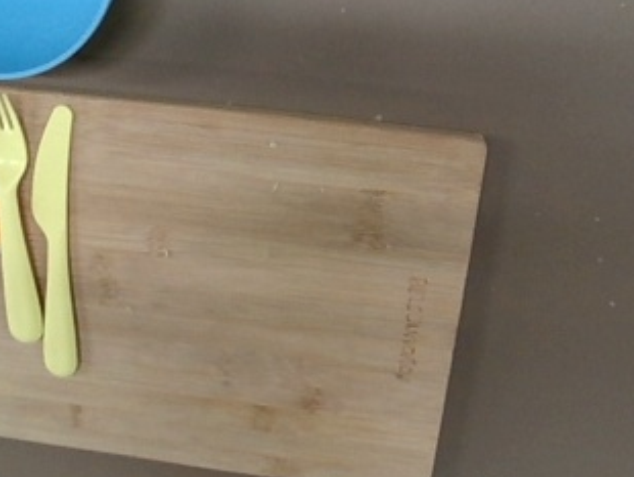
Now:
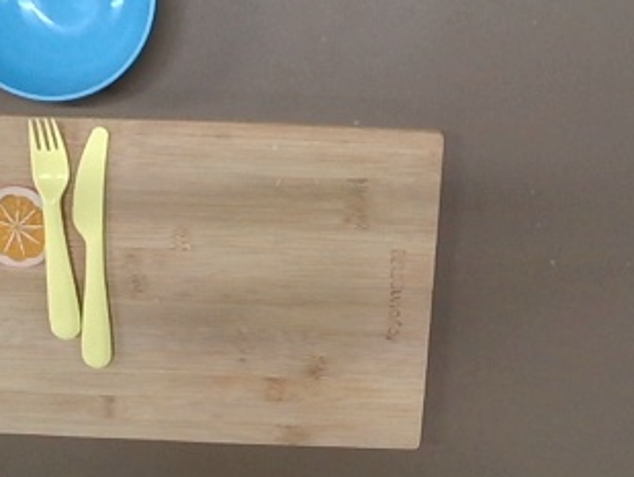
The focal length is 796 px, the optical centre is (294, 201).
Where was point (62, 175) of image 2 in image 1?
[17, 159]
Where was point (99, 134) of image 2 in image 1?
[61, 113]
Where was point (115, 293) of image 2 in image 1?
[82, 297]
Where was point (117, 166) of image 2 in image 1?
[83, 153]
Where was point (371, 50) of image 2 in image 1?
[403, 27]
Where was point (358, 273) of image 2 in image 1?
[368, 300]
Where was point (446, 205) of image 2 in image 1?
[484, 227]
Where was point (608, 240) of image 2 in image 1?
out of view
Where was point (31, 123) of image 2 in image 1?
out of view
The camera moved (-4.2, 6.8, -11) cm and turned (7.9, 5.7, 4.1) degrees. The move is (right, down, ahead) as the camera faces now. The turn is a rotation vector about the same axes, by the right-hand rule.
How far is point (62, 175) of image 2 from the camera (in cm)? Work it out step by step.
Same point in image 1: (17, 159)
Lens distortion: small
Corrected for the turn = (17, 159) rotated by (-7.9, -5.7, -4.1) degrees = (-75, 293)
Disparity in x = -75 - 62 = -137 px
Pixels from centre = -75 - 294 = -369 px
Depth = (focal length × move right - pixels from centre × move ahead) / disparity = (796 × (-4.2) - (-369) × (-11)) / (-137) = (-3343.2 - 4059) / (-137) = -7402.2 / (-137) = 54.0 cm
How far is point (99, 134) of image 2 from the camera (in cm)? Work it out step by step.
Same point in image 1: (61, 113)
Lens distortion: small
Corrected for the turn = (61, 113) rotated by (-7.9, -5.7, -4.1) degrees = (-29, 242)
Disparity in x = -29 - 99 = -128 px
Pixels from centre = -29 - 294 = -323 px
Depth = (focal length × move right - pixels from centre × move ahead) / disparity = (796 × (-4.2) - (-323) × (-11)) / (-128) = (-3343.2 - 3553) / (-128) = -6896.2 / (-128) = 53.9 cm
